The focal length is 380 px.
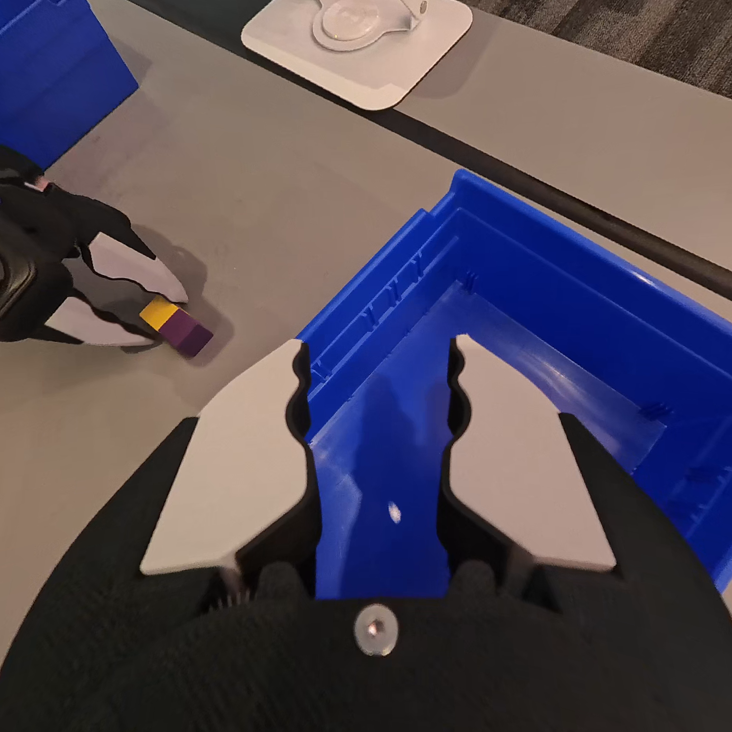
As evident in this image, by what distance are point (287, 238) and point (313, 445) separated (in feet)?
0.628

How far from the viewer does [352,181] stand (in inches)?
14.19

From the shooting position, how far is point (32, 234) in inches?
9.07

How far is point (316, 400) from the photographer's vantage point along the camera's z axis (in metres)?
0.259

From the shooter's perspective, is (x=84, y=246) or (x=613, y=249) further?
(x=613, y=249)

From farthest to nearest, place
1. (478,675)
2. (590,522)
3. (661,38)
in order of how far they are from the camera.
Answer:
1. (661,38)
2. (590,522)
3. (478,675)

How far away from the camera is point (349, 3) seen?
41.4cm

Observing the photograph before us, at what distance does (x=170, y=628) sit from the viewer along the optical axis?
5.5 cm

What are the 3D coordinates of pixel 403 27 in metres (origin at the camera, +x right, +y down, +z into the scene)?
(0.040, -0.356, 0.397)

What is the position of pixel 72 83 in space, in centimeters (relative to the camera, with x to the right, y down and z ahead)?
(-29.7, -28.8, 39.9)

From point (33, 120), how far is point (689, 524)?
625 millimetres

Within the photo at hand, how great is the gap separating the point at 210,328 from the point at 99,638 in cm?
31.0

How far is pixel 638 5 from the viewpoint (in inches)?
49.91

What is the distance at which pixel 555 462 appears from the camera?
0.078 m

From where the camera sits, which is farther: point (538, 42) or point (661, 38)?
point (661, 38)

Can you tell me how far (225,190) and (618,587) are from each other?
1.395 ft

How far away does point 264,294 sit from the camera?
1.121 feet

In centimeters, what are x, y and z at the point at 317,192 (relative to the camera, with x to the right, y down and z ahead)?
(-4.5, -16.6, 36.4)

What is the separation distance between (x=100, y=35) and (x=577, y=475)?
22.23 inches

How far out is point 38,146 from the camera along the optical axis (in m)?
0.414

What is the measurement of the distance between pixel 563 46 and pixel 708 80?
1297mm

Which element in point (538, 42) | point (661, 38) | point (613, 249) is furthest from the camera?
point (661, 38)

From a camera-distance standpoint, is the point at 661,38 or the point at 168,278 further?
the point at 661,38
